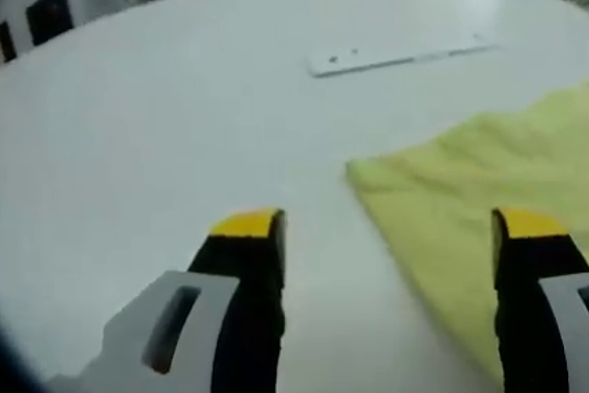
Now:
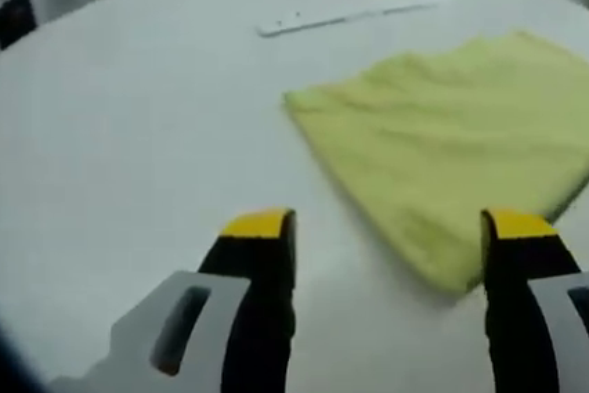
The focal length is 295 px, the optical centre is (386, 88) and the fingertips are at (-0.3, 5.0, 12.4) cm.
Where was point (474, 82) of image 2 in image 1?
[553, 151]
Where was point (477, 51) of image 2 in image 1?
[553, 109]
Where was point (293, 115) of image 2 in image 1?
[359, 193]
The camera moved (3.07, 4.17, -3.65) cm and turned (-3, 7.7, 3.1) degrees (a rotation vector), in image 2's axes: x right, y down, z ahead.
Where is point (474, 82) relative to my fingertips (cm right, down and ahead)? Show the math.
Match in image 1: (553, 151)
Lens distortion: too large to triangulate
Depth ≈ 29.1 cm
Right of the camera ≈ 9.0 cm
Down from the camera ≈ -0.6 cm
Offset = (right, down, depth) - fingertips = (9.0, -0.6, 29.1) - (-0.3, 5.0, 12.4) = (9.3, -5.6, 16.7) cm
Between the fingers? no
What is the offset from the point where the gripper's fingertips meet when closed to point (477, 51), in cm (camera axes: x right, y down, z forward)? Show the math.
Match in image 1: (553, 109)
Lens distortion: too large to triangulate
Depth ≈ 34.6 cm
Right of the camera ≈ 11.2 cm
Down from the camera ≈ -4.4 cm
Offset = (right, down, depth) - fingertips = (11.2, -4.4, 34.6) - (-0.3, 5.0, 12.4) = (11.5, -9.4, 22.2) cm
Between the fingers? no
